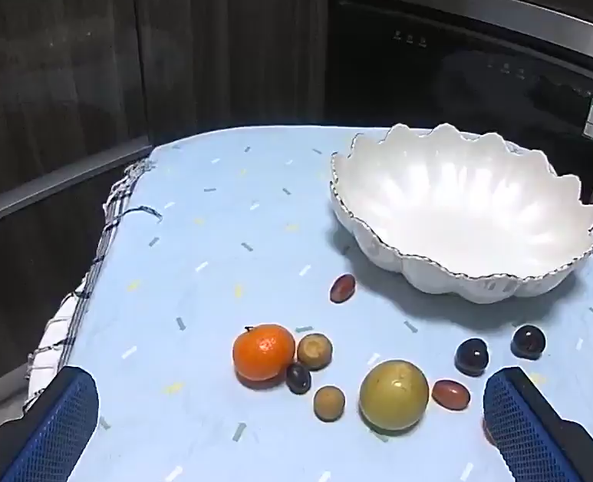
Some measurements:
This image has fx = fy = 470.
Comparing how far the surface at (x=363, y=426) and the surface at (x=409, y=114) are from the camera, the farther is the surface at (x=409, y=114).
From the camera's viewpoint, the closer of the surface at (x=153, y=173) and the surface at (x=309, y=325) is the surface at (x=309, y=325).
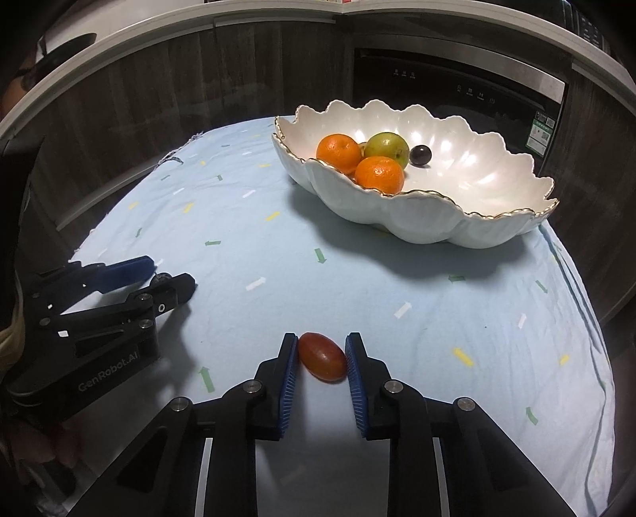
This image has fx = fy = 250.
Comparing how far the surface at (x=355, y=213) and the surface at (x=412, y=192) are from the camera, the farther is the surface at (x=355, y=213).
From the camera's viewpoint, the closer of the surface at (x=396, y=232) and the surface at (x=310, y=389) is the surface at (x=310, y=389).
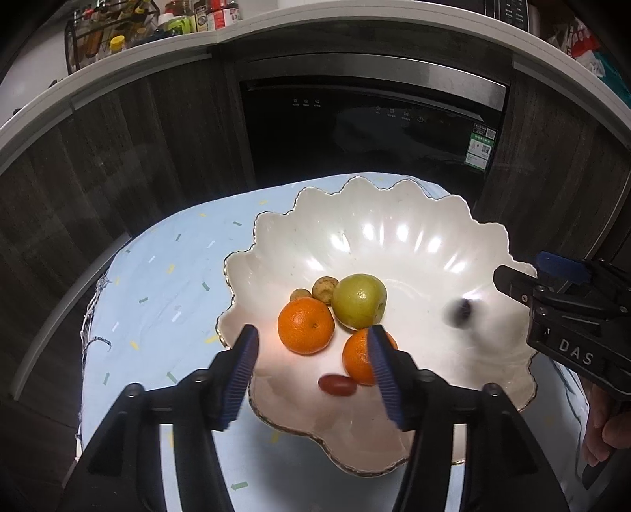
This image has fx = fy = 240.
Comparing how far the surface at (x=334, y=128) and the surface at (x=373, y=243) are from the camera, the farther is the surface at (x=334, y=128).
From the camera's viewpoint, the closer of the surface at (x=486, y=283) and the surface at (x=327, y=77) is the surface at (x=486, y=283).
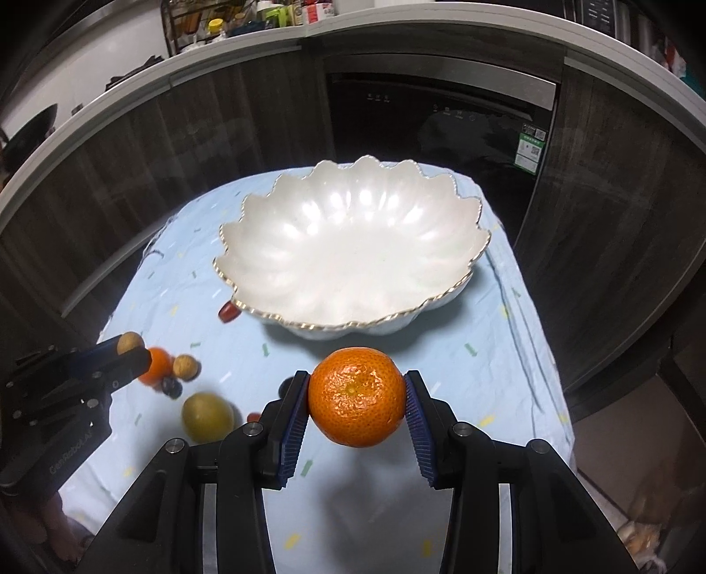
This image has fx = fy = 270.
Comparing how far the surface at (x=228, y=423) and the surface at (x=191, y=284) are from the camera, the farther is the surface at (x=191, y=284).
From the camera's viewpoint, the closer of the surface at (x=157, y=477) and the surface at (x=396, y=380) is the surface at (x=157, y=477).
